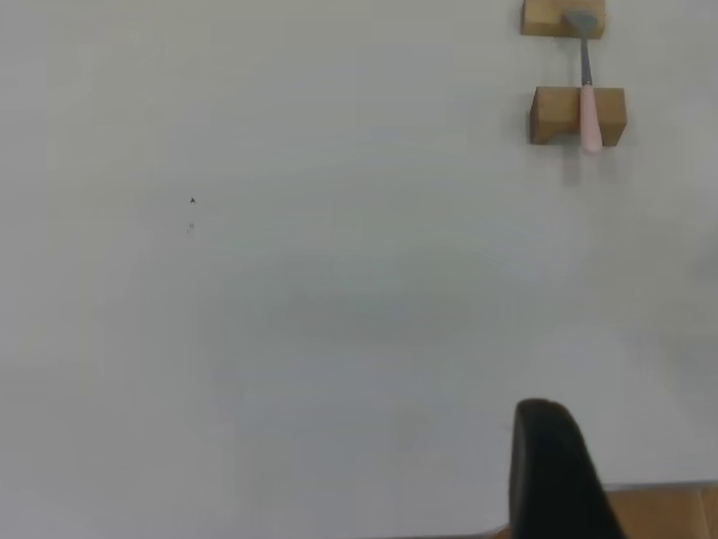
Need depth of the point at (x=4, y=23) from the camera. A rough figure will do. 645 millimetres
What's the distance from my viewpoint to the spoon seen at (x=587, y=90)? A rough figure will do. 535 millimetres
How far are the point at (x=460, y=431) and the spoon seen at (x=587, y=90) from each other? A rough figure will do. 249 millimetres
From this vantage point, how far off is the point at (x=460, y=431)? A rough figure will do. 476 millimetres
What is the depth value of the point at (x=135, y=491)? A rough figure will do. 470 millimetres
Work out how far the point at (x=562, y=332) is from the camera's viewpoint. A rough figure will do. 502 millimetres
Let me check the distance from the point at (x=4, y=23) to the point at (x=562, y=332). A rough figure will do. 503 millimetres
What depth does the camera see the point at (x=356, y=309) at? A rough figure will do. 516 millimetres
